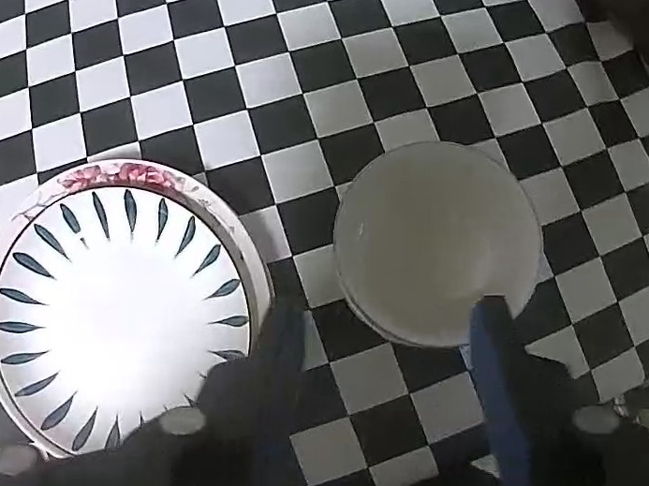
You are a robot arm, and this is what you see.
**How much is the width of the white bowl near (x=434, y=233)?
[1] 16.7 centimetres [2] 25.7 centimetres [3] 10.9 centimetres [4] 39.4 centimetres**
[3] 10.9 centimetres

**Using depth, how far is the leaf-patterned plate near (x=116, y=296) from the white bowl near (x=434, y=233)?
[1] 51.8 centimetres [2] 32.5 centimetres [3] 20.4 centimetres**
[3] 20.4 centimetres

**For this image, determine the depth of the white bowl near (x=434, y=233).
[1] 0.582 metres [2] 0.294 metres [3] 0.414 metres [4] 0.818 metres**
[2] 0.294 metres

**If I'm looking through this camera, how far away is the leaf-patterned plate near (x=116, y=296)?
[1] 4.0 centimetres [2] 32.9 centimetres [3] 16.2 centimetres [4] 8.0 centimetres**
[2] 32.9 centimetres

